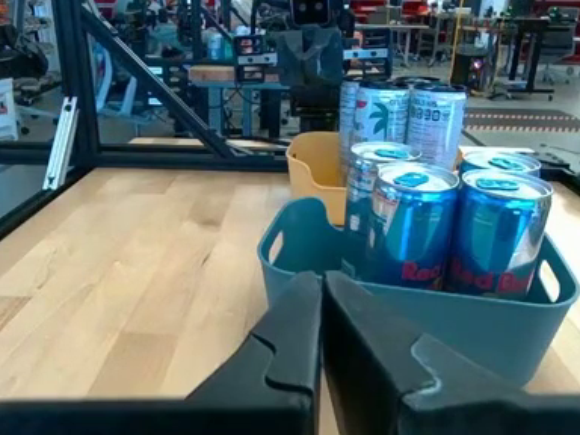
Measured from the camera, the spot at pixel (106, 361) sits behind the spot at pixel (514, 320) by 6.8 centimeters.
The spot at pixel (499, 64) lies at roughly 496.7 centimeters from the camera.
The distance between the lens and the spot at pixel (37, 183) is 75.4 centimeters.
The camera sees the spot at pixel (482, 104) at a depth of 522.0 centimeters.
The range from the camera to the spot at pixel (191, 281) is 45.6 centimeters.
